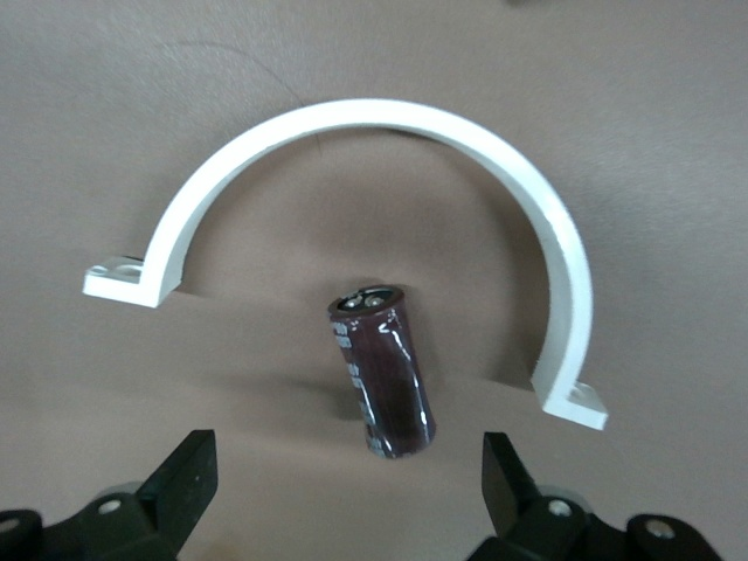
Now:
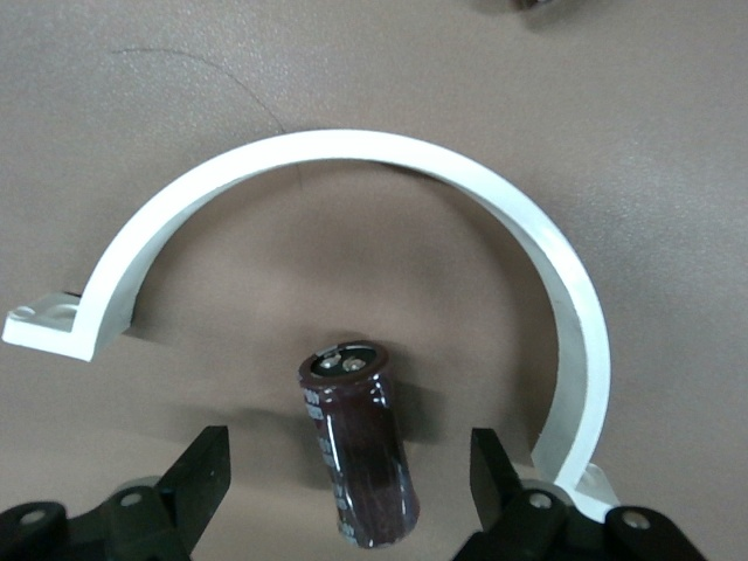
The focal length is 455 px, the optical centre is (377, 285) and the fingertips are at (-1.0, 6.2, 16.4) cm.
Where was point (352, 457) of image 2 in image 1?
[376, 378]
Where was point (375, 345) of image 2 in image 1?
[391, 287]
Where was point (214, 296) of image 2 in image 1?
[250, 253]
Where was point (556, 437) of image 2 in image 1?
[550, 358]
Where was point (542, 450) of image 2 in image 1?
[539, 373]
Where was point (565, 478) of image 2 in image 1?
[557, 392]
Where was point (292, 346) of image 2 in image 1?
[319, 293]
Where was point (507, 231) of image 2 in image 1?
[498, 181]
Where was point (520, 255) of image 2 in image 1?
[511, 201]
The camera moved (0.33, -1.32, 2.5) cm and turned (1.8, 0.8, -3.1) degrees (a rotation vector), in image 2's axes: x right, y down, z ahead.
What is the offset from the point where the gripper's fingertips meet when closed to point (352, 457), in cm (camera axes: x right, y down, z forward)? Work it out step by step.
Match in image 1: (376, 378)
Lens distortion: small
Corrected for the turn = (376, 378) rotated by (-1.8, -0.8, 3.1) degrees = (364, 393)
Disparity in y = 393 - 457 = -64 px
Pixels from centre = 393 - 285 = 108 px
Depth = (focal length * move down - pixels from centre * move ahead) / disparity = (455 * (-1.32) - 108 * 2.5) / (-64) = (-600.6 - 270) / (-64) = -870.6 / (-64) = 13.6 cm
Right of the camera = (x - centre x) * depth / focal length = (352 - 377) * 13.6 / 455 = -0.7 cm
Down from the camera = (y - centre y) * depth / focal length = (457 - 285) * 13.6 / 455 = 5.1 cm
From the fingertips = (right, down, depth) - fingertips = (-0.7, 5.1, 13.6) - (-1.0, 6.2, 16.4) = (0.3, -1.1, -2.8) cm
Between the fingers? maybe
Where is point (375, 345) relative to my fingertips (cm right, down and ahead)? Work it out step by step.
Match in image 1: (391, 287)
Lens distortion: small
Corrected for the turn = (391, 287) rotated by (-1.8, -0.8, 3.1) degrees = (384, 302)
Disparity in y = 302 - 345 = -43 px
Pixels from centre = 302 - 285 = 17 px
Depth = (focal length * move down - pixels from centre * move ahead) / disparity = (455 * (-1.32) - 17 * 2.5) / (-43) = (-600.6 - 42.5) / (-43) = -643.1 / (-43) = 15.0 cm
Right of the camera = (x - centre x) * depth / focal length = (375 - 377) * 15.0 / 455 = -0.1 cm
Down from the camera = (y - centre y) * depth / focal length = (345 - 285) * 15.0 / 455 = 2.0 cm
From the fingertips = (right, down, depth) - fingertips = (-0.1, 2.0, 15.0) - (-1.0, 6.2, 16.4) = (0.9, -4.2, -1.4) cm
Between the fingers? no
